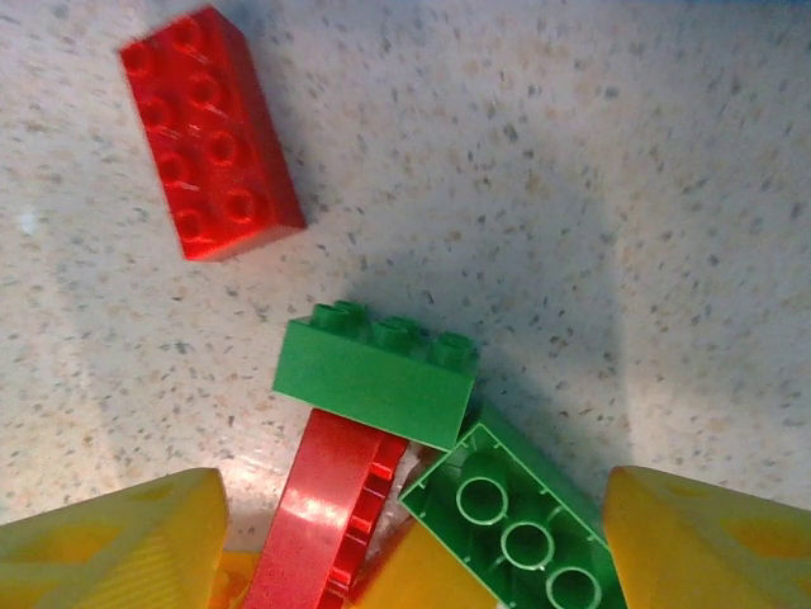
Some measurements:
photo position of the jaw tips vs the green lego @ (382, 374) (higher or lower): Lower.
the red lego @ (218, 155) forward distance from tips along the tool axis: 0.070 meters.
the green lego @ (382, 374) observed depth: 0.119 meters.
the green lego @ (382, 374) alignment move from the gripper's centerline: Left by 0.008 meters and up by 0.005 meters.
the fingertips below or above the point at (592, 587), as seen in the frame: Above.
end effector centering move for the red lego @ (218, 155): Left by 0.053 meters and up by 0.050 meters.
